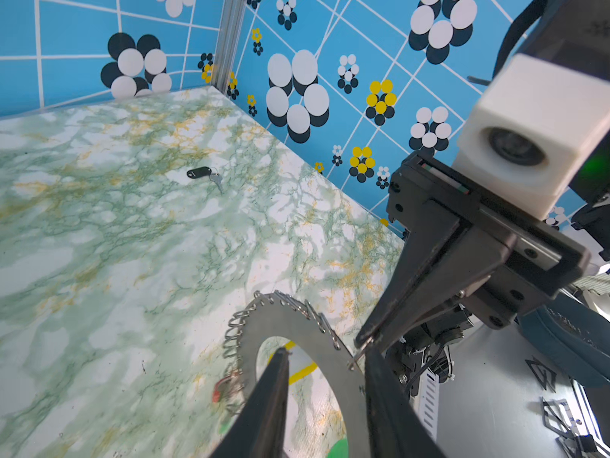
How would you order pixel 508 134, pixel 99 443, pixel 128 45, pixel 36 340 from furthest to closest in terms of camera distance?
pixel 128 45 > pixel 36 340 > pixel 99 443 > pixel 508 134

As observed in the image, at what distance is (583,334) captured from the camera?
67.9 centimetres

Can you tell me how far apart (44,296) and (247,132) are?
503 millimetres

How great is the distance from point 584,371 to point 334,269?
702 millimetres

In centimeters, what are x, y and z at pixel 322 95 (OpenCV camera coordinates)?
(5.1, -34.0, 67.4)

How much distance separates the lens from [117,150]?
1.592 ft

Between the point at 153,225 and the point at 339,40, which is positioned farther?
the point at 339,40

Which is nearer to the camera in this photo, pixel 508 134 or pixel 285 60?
pixel 508 134

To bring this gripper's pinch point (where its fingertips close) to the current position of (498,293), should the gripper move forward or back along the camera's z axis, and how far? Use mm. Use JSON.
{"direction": "forward", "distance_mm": 50}

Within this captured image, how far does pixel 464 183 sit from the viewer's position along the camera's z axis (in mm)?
137

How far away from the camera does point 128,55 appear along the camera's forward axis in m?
0.545

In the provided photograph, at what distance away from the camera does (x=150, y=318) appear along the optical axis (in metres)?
0.358

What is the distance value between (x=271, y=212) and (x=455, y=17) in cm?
53.0

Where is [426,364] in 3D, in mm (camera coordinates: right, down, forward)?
(216, 223, 449)

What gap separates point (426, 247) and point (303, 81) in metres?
0.678

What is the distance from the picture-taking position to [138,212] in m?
0.433

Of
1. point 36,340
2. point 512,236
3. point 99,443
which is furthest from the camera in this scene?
point 36,340

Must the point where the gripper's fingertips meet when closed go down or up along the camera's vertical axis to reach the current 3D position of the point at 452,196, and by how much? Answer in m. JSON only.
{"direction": "up", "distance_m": 0.061}

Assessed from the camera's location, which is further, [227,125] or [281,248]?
[227,125]

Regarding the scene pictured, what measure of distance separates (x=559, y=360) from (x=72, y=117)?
1.209 meters

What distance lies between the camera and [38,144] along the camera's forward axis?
43.0 cm

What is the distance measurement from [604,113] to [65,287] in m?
0.473

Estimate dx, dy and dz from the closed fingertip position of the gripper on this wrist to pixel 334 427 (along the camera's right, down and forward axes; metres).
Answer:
(0.036, 0.212, 0.273)

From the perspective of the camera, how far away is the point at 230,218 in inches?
19.76

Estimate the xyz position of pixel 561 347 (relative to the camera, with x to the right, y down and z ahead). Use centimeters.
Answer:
(65.7, 28.6, 61.7)

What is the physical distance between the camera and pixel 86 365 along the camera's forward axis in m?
0.311

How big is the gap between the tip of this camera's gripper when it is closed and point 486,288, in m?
0.118
